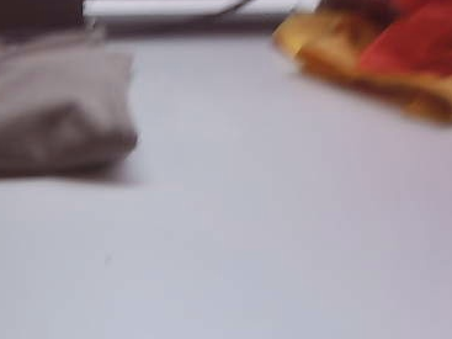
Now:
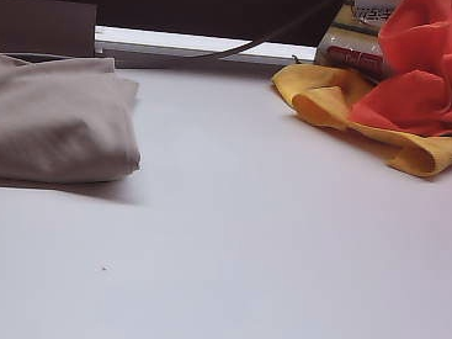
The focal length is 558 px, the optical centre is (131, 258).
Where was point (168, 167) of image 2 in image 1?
[169, 141]
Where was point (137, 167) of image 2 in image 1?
[135, 146]
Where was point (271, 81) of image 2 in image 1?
[273, 37]
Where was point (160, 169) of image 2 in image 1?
[162, 144]
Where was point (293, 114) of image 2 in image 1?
[299, 69]
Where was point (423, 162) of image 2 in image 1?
[441, 107]
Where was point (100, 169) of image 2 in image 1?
[96, 152]
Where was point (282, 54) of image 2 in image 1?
[283, 6]
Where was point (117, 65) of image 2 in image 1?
[109, 37]
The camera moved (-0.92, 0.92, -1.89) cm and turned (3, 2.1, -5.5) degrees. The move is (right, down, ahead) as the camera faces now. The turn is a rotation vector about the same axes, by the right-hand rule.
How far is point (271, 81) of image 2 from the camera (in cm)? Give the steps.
Same point in image 1: (273, 37)
Lens distortion: small
Without the rotation = (273, 37) rotated by (-3, -2.1, 5.5) degrees = (268, 85)
Parallax in y = 85 − 81 = 4 px, too small to triangulate
Depth ≈ 70.8 cm
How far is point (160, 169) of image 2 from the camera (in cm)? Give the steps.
Same point in image 1: (162, 144)
Lens distortion: small
Without the rotation = (162, 144) rotated by (-3, -2.1, 5.5) degrees = (151, 177)
Parallax in x = 151 − 160 = -9 px, too small to triangulate
Depth ≈ 47.2 cm
